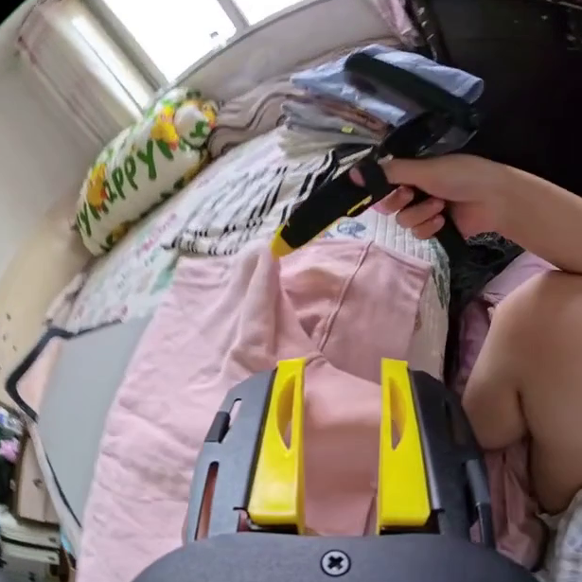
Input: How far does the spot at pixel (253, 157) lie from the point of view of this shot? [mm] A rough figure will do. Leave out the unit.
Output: 972
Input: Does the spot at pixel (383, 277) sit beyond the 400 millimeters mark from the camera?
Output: No.
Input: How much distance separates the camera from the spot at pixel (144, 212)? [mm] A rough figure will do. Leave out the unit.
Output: 1561
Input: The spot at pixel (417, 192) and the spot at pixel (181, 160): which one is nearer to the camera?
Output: spot at pixel (417, 192)
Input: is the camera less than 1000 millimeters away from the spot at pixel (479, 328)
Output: Yes.
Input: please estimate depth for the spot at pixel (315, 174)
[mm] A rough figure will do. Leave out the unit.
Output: 550
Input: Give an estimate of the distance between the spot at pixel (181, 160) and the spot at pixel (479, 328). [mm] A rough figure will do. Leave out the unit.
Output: 1542
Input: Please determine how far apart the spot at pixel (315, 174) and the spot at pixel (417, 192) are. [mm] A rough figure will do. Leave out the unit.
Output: 406
